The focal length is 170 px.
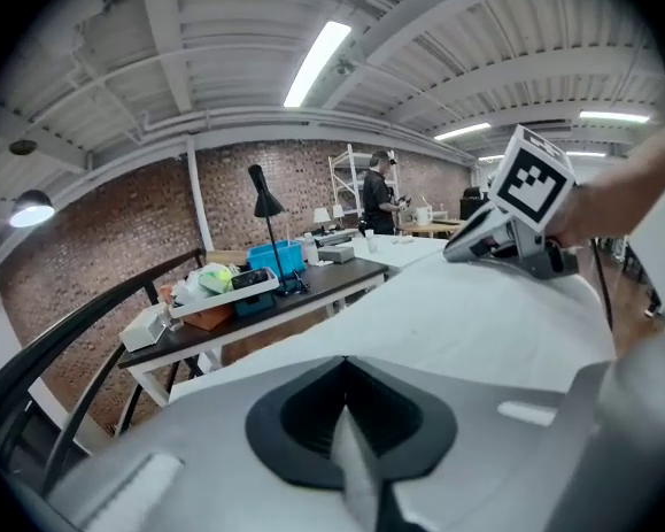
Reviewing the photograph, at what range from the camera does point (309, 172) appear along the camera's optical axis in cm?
272.7

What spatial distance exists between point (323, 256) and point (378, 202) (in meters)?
1.048

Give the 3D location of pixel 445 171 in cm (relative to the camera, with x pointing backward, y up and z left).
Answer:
(-435.6, 290.3, -338.2)

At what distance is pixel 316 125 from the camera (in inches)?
101.21

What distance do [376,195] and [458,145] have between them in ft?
15.801

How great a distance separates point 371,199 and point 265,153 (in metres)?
1.879

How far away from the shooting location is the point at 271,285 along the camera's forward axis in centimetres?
57.7

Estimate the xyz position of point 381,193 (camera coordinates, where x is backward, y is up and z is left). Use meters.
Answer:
(-1.681, 0.749, -0.503)

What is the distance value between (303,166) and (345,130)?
1.146m

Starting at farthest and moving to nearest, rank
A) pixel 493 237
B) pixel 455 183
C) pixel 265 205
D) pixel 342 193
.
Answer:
pixel 455 183
pixel 342 193
pixel 265 205
pixel 493 237

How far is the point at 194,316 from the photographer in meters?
0.512

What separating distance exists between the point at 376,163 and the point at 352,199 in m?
1.400

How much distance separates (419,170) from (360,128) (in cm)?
200.9

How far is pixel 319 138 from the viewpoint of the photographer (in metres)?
2.653

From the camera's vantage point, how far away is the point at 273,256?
0.894 m

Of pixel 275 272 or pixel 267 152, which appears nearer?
pixel 275 272

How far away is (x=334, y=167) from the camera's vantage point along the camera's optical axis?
281.8cm

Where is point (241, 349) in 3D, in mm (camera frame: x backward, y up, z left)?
(-1498, -814, 894)

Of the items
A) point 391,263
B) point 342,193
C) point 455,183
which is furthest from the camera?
point 455,183

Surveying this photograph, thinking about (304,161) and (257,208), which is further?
(304,161)

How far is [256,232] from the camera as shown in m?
2.523

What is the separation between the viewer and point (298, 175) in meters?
2.652
